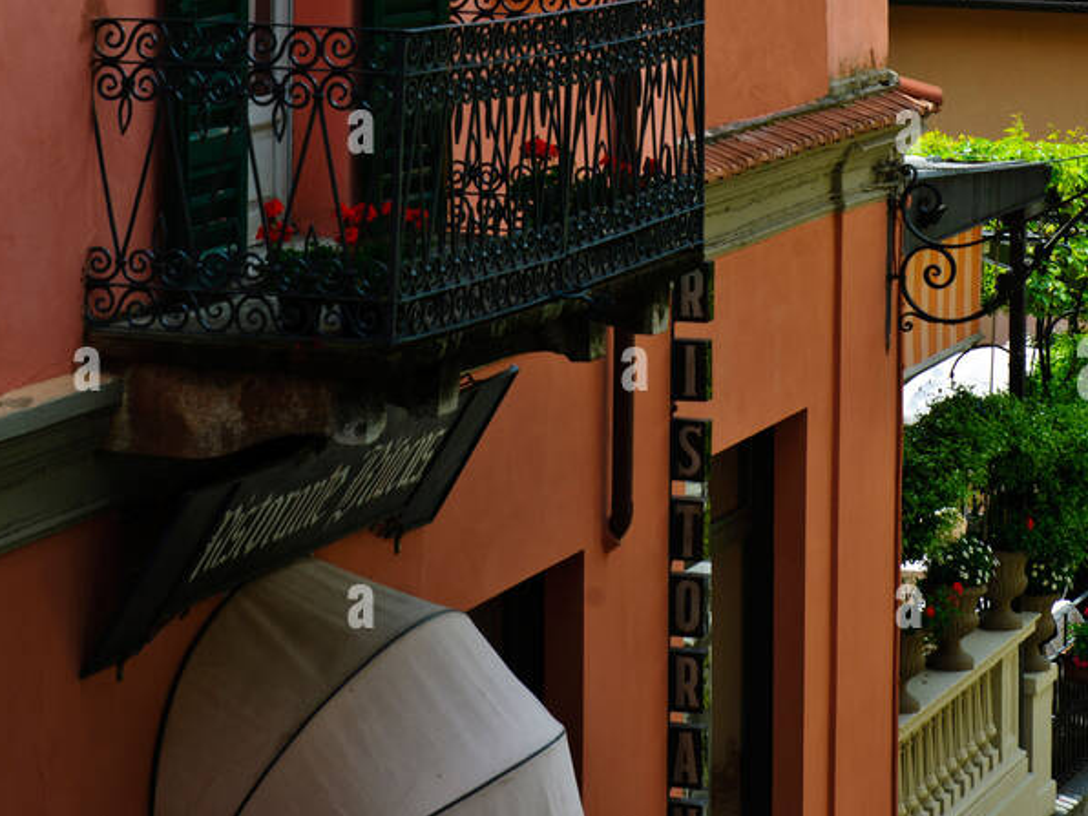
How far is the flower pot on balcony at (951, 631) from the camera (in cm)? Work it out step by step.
Edges: (956, 581), (947, 671)
Real size ≈ 43.4 cm
Size in the image = sqrt((956 - 947)^2 + (671 - 581)^2) = 90 px
Focal length ≈ 3020 px
Distance = focal length * real size / size in the image = 3020 * 43.4 / 90 = 1456.3 cm
